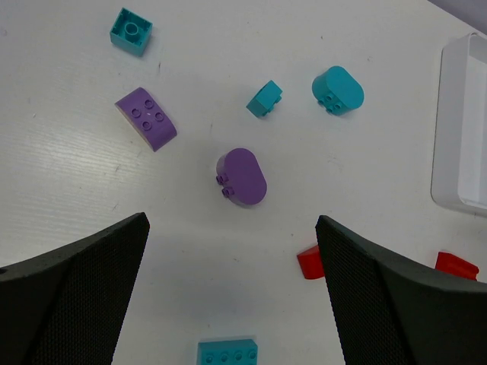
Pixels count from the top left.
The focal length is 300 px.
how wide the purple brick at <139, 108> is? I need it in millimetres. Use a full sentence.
The true width of the purple brick at <139, 108> is 32 mm.
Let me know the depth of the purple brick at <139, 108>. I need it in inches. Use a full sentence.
Relative to the camera, the purple brick at <139, 108> sits at a depth of 11.6 in.
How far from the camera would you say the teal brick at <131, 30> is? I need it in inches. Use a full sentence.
The distance from the camera to the teal brick at <131, 30> is 11.9 in.
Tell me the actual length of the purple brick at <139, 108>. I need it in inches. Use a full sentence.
The length of the purple brick at <139, 108> is about 2.4 in.
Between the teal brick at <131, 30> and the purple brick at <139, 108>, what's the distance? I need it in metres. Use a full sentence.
Measured point to point, the teal brick at <131, 30> and the purple brick at <139, 108> are 0.083 m apart.
